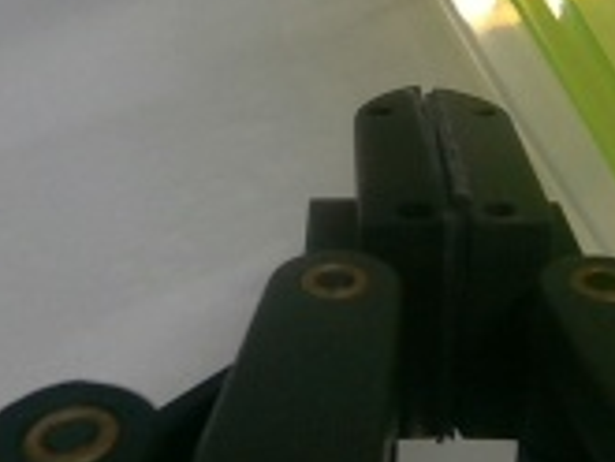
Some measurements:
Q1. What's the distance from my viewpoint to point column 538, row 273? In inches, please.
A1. Approx. 3.3in

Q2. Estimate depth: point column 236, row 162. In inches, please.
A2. Approx. 5.2in

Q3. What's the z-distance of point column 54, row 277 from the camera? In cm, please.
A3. Approx. 12.7cm

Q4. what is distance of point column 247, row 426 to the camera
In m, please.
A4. Approx. 0.062m

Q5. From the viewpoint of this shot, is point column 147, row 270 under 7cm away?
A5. No

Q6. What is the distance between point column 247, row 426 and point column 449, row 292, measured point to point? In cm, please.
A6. Approx. 3.1cm

